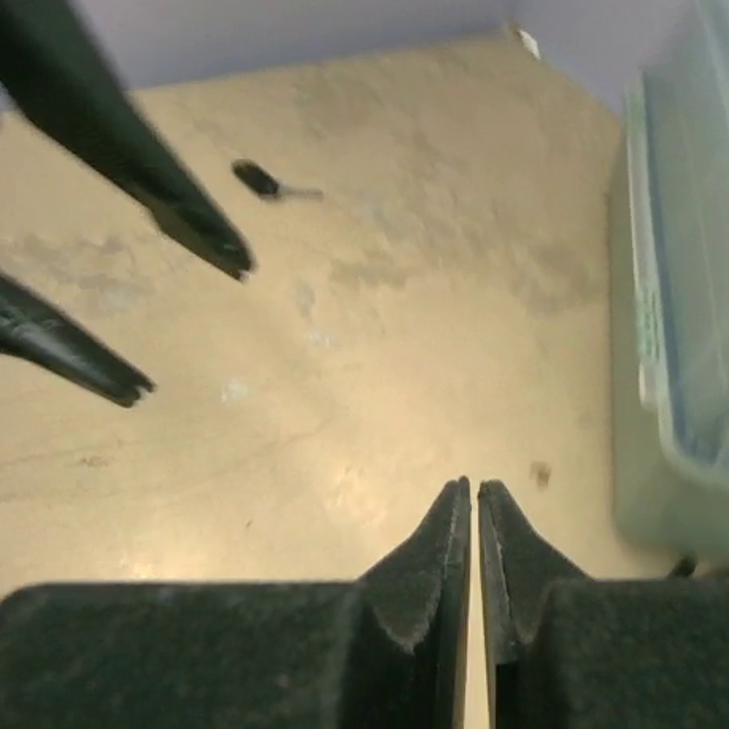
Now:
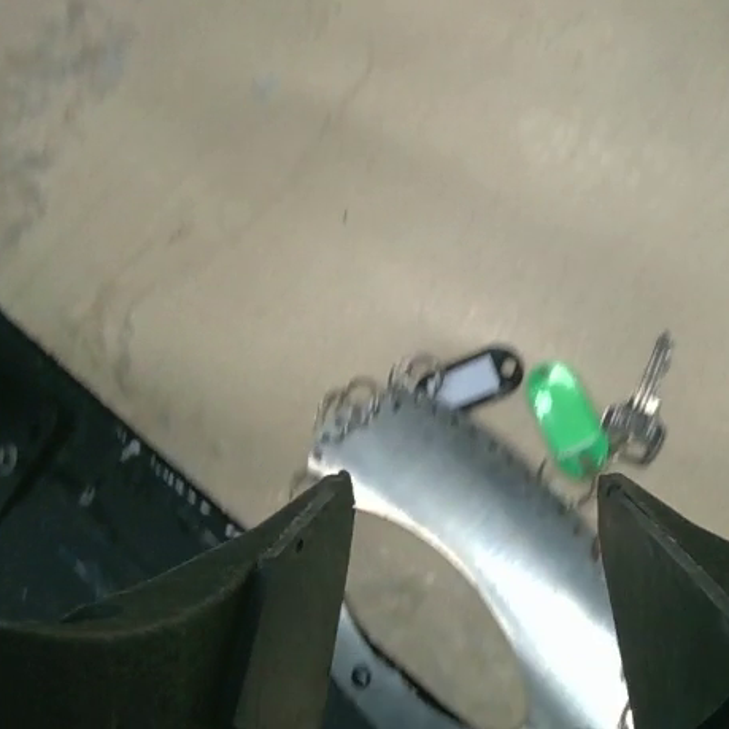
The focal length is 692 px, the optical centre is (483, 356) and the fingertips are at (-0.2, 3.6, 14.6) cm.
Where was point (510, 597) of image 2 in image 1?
out of view
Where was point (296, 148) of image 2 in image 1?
[234, 451]
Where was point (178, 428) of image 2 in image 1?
out of view
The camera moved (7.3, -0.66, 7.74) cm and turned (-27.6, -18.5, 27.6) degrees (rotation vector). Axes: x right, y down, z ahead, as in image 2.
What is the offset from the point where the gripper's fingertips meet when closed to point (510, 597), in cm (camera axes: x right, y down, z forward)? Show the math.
In image 1: out of view, so can't triangulate
Estimated depth ≈ 27.2 cm
Right of the camera = (x − centre x) × depth / focal length = (510 − 483) × 27.2 / 692 = 1.1 cm
Down from the camera = (y − centre y) × depth / focal length = (597 − 356) × 27.2 / 692 = 9.5 cm
From the fingertips = (right, down, depth) − fingertips = (1.1, 9.5, 27.2) − (-0.2, 3.6, 14.6) = (1.3, 5.9, 12.6) cm
Between the fingers? no
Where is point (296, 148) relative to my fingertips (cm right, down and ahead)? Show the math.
In image 1: (234, 451)
Lens distortion: small
With the camera's turn undone = (234, 451) rotated by (27.6, 18.5, -27.6) degrees = (450, 173)
Disparity in x = 450 − 296 = 154 px
Pixels from centre = 450 − 483 = -33 px
Depth = (focal length × move right − pixels from centre × move ahead) / disparity = (692 × 7.3 − (-33) × 7.74) / 154 = (5051.6 − (-255.42)) / 154 = 5307.02 / 154 = 34.5 cm
Right of the camera = (x − centre x) × depth / focal length = (296 − 483) × 34.5 / 692 = -9.3 cm
Down from the camera = (y − centre y) × depth / focal length = (148 − 356) × 34.5 / 692 = -10.4 cm
From the fingertips = (right, down, depth) − fingertips = (-9.3, -10.4, 34.5) − (-0.2, 3.6, 14.6) = (-9.1, -14.0, 19.9) cm
Between the fingers? no
